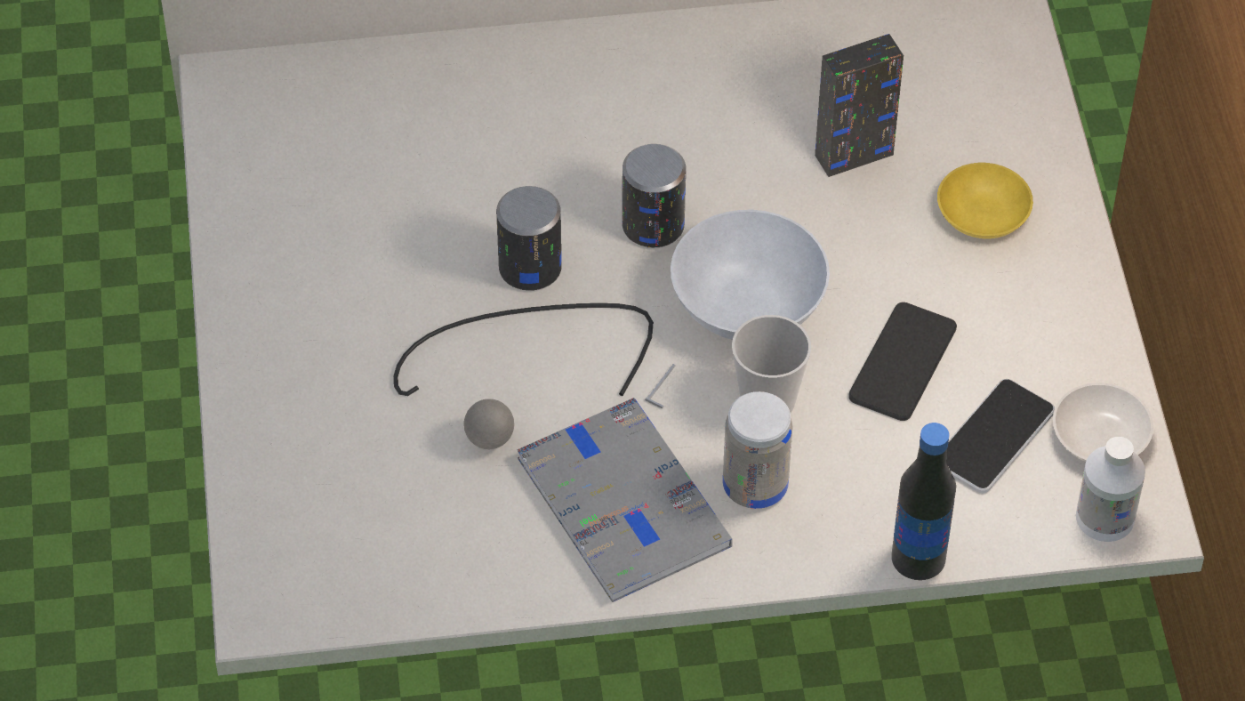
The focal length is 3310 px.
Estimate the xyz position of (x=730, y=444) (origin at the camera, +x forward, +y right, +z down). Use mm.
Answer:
(3606, 118, 102)

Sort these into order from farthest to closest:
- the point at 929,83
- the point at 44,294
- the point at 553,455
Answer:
the point at 44,294 > the point at 929,83 > the point at 553,455

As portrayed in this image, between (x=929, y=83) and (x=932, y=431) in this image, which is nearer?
(x=932, y=431)

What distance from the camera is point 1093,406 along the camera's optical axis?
12.324ft

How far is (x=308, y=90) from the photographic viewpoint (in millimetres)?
4057

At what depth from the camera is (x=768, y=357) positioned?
148.06 inches

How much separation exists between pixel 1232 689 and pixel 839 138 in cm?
90.6

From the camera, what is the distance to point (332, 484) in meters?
3.699

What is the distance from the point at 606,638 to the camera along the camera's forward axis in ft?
14.906

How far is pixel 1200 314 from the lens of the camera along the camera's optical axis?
4.183 meters

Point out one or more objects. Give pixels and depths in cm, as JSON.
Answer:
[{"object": "ball", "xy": [488, 423], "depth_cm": 368.7}, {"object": "bowl", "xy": [984, 200], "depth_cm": 394.8}]

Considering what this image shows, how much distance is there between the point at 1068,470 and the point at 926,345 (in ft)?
0.745

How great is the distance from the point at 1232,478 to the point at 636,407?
83.2 centimetres

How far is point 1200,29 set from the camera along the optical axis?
4051 millimetres

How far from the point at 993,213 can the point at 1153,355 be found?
609mm

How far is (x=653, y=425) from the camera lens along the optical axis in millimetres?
3729

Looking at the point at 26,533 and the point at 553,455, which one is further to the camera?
the point at 26,533

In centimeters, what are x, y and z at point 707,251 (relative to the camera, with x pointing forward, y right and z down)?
(386.4, 9.9, -11.6)
